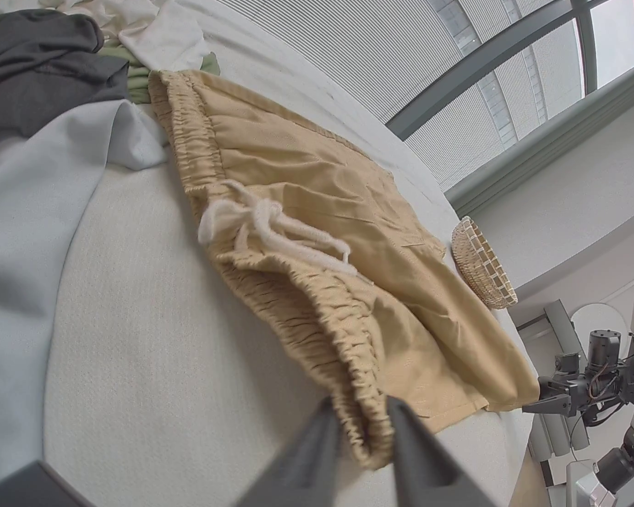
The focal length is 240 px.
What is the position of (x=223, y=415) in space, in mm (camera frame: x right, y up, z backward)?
(-48, -75, -96)

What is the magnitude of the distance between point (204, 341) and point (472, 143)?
183.8 centimetres

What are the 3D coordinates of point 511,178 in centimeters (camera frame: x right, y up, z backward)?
(146.8, 62.3, -141.5)

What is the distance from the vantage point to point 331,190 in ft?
0.592

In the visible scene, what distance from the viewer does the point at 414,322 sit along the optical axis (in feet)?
0.624

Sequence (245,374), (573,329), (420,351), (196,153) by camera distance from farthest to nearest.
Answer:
(573,329) > (420,351) > (196,153) > (245,374)

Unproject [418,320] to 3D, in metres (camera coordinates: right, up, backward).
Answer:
(0.093, -0.061, -0.199)

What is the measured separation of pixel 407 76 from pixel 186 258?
147.4 cm

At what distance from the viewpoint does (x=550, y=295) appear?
1.503m

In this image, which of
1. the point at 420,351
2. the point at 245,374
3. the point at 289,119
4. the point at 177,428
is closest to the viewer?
the point at 177,428

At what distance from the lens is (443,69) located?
1050 millimetres

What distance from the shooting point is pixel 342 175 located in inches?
7.54

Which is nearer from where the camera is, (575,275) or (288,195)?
(288,195)

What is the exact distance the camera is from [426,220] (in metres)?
0.529

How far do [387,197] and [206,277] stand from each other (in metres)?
0.317

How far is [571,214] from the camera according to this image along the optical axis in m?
1.171

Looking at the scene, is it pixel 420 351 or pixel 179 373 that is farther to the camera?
pixel 420 351

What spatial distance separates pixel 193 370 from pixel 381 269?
15.0 centimetres

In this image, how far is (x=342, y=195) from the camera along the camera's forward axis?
0.598ft

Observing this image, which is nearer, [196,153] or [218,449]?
[218,449]

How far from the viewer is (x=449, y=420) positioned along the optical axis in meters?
0.169

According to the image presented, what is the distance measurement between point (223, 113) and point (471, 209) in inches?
80.03

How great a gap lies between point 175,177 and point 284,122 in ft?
0.558
